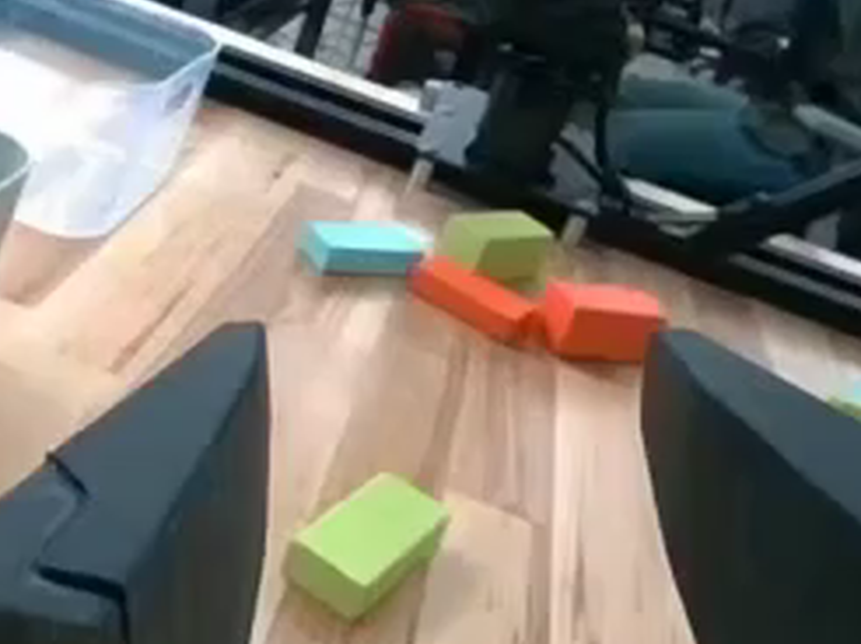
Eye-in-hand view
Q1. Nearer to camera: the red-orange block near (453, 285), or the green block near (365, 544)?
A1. green block

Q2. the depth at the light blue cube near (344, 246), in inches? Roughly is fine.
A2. 22

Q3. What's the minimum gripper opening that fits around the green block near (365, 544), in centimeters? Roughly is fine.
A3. 3

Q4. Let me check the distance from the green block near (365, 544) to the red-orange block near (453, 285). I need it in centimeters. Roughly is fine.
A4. 23

